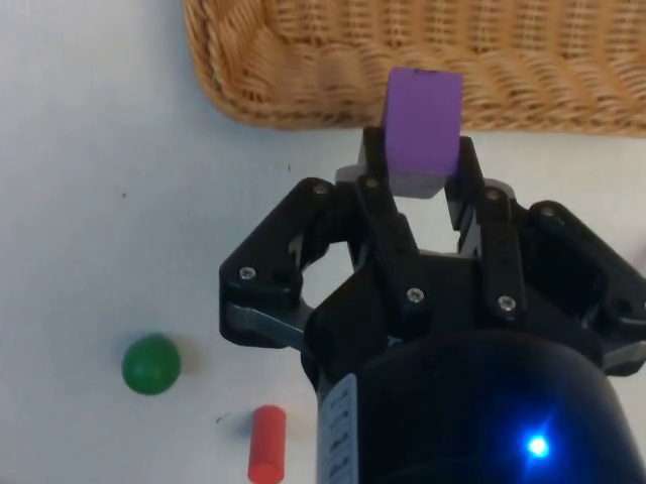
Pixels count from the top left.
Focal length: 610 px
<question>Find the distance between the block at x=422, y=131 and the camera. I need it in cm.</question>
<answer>Roughly 20.9 cm.</answer>
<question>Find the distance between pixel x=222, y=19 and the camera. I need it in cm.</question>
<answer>Roughly 29.8 cm.</answer>
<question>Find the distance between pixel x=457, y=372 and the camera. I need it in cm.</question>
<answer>Roughly 11.3 cm.</answer>
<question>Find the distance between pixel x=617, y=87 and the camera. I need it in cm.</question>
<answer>Roughly 33.9 cm.</answer>
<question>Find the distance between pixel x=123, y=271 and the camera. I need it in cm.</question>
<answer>Roughly 44.6 cm.</answer>
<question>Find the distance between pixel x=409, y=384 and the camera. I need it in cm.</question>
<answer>Roughly 11.4 cm.</answer>
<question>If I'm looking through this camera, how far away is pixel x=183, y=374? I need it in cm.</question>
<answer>Pixel x=183, y=374 sits about 50.3 cm away.</answer>
